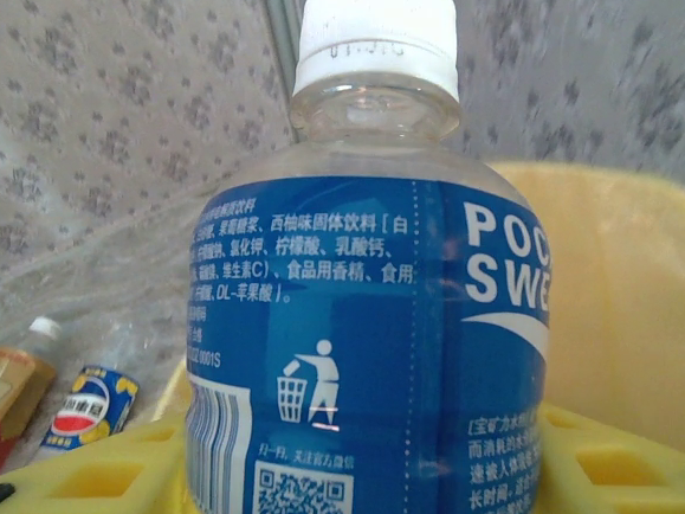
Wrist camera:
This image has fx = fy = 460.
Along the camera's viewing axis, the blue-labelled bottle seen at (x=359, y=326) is 0.059 metres out.
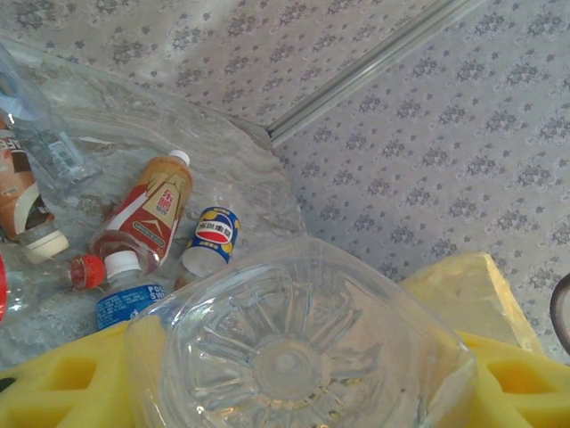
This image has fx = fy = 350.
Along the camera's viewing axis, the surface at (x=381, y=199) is 0.764 metres out.
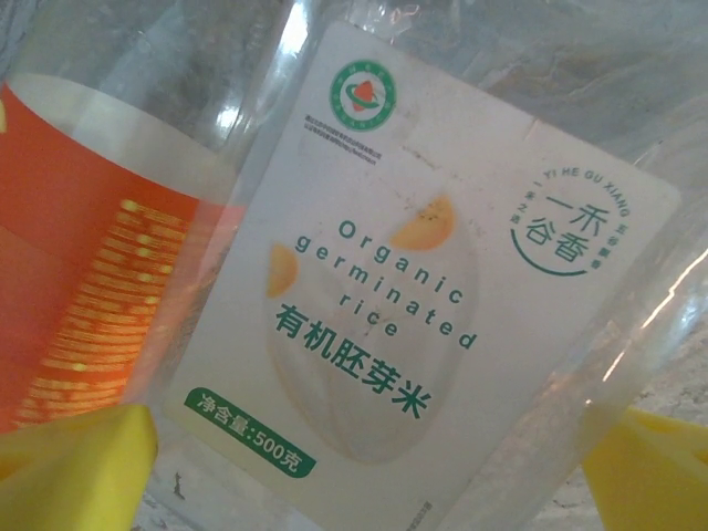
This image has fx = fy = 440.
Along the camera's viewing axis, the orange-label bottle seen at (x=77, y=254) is 0.086 metres out.
